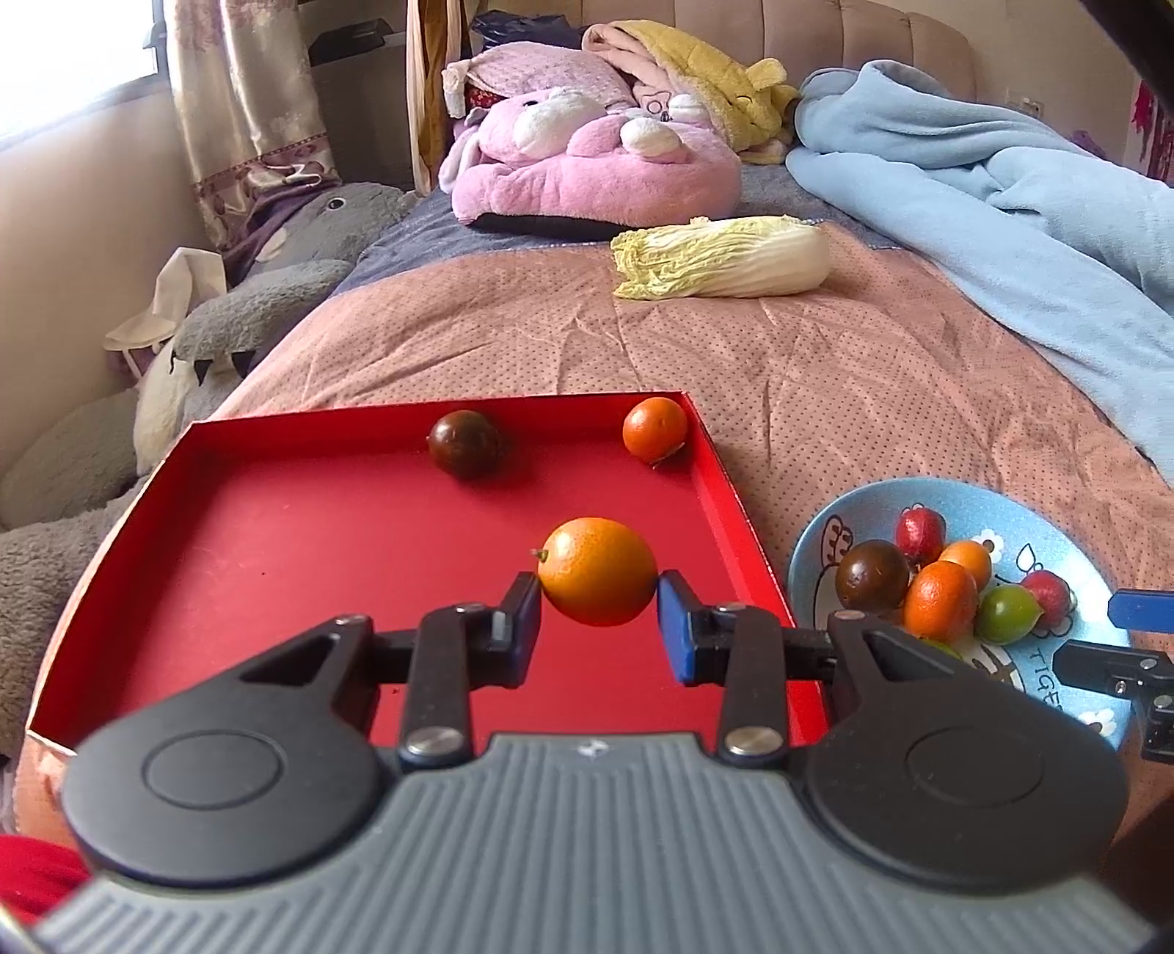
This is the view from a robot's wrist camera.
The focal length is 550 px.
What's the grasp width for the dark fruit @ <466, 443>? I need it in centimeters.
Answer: 4.1 centimeters.
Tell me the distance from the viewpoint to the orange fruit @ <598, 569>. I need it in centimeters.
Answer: 14.4 centimeters.
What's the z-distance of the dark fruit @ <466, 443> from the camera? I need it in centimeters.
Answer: 29.5 centimeters.
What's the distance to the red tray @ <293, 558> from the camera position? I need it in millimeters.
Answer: 255 millimeters.
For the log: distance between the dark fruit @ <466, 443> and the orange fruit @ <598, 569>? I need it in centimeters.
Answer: 17.2 centimeters.
